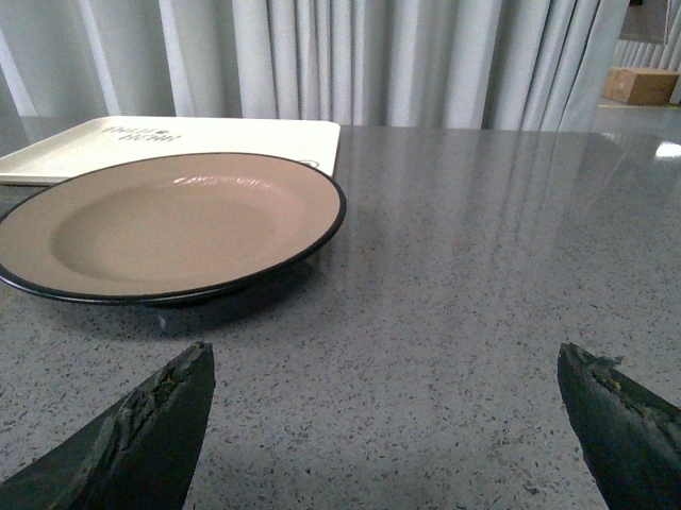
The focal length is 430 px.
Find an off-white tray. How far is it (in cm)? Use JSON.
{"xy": [104, 142], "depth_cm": 59.7}
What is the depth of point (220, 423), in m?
0.196
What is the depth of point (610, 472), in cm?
8.3
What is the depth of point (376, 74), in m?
0.679
